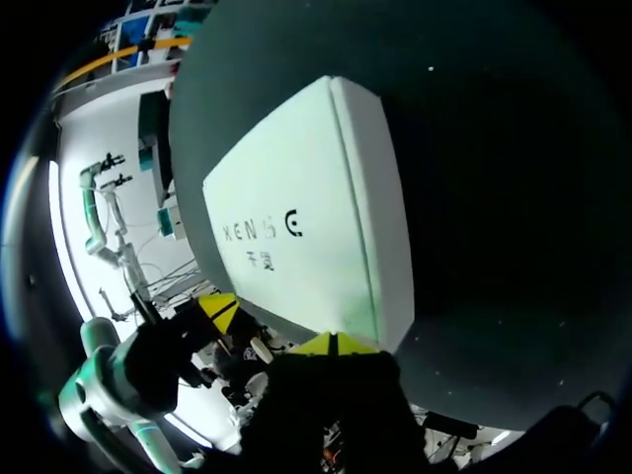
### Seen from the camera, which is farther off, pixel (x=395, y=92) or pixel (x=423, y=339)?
Pixel (x=423, y=339)

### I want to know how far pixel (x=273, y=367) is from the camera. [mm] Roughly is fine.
Roughly 74 millimeters

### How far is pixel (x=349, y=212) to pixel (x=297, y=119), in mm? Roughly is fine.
Roughly 52 millimeters

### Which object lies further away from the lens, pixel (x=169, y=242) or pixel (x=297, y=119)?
Pixel (x=169, y=242)

